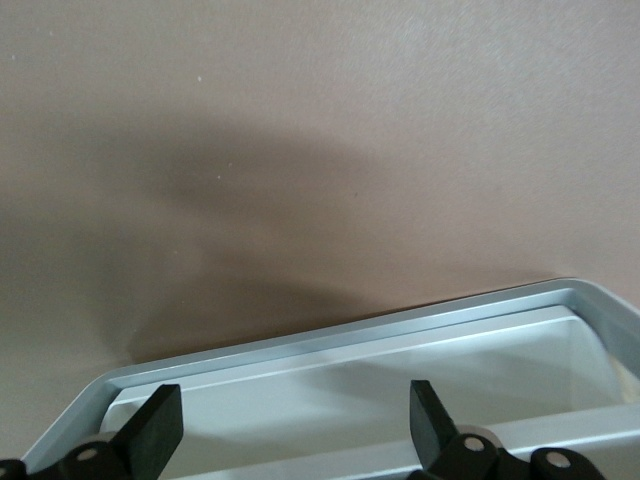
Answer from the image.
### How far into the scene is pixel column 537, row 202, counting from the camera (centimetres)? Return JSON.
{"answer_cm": 19.1}

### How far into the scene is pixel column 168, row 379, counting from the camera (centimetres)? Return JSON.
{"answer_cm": 22.0}

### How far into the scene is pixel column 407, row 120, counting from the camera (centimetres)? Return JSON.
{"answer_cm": 18.0}

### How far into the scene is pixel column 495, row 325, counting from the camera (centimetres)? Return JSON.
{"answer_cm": 19.3}

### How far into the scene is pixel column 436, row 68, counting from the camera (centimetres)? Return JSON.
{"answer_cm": 17.1}

